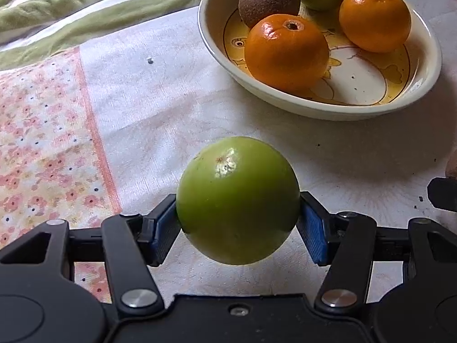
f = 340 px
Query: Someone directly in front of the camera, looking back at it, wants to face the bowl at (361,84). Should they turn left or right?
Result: left
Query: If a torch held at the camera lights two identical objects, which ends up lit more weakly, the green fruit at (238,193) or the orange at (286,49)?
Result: the orange
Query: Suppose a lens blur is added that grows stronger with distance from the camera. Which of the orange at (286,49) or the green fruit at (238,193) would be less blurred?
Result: the green fruit
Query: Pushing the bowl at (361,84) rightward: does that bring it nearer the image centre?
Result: no
